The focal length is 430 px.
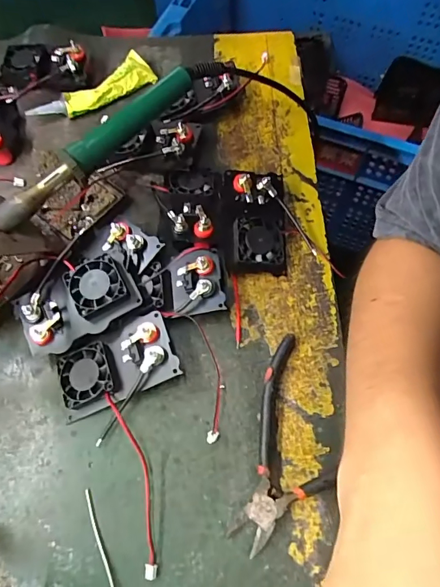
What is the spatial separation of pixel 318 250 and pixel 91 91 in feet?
0.900

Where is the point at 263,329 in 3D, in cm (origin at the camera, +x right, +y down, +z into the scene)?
(3.5, 2.9, 35.4)

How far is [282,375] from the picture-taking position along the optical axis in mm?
337

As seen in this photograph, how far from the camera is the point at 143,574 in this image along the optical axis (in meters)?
0.285

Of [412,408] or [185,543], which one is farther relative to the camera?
[185,543]

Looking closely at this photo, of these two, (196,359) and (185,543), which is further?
(196,359)

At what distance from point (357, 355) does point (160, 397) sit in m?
0.155

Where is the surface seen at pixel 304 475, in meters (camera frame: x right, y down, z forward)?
(0.060, 0.130, 0.308)

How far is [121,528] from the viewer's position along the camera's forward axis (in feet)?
0.969

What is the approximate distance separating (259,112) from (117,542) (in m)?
0.401

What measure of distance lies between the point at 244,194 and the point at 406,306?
172 millimetres

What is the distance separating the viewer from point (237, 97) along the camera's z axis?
43.2 centimetres

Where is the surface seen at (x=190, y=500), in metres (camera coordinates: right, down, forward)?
(-0.021, 0.145, 0.305)

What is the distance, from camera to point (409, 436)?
7.06 inches

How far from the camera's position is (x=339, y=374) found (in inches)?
13.24

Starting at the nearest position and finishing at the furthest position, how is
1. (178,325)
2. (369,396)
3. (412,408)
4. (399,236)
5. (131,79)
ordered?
(412,408)
(369,396)
(399,236)
(178,325)
(131,79)

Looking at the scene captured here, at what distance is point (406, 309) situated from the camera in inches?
10.23

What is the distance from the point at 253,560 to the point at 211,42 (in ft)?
1.662

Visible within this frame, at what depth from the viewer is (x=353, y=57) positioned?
87.3 cm

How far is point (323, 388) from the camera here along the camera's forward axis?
33.3cm

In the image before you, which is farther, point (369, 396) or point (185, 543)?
point (185, 543)

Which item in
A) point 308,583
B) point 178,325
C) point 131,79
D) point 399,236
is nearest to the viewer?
point 308,583

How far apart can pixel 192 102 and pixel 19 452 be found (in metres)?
0.339
